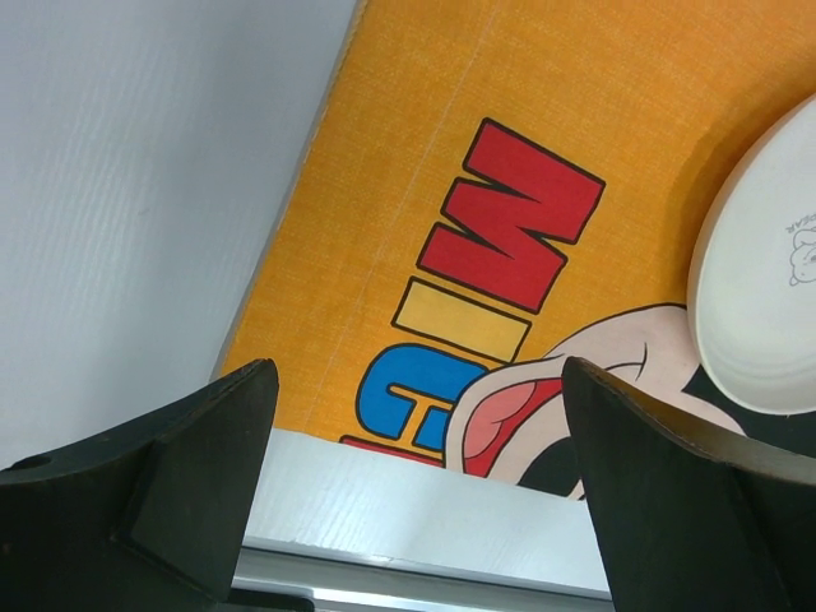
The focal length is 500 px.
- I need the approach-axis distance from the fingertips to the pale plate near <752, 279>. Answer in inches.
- Roughly 4.6 in.
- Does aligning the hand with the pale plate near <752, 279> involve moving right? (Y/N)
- Y.
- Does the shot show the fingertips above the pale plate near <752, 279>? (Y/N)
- N.
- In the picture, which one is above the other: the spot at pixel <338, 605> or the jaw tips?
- The jaw tips.
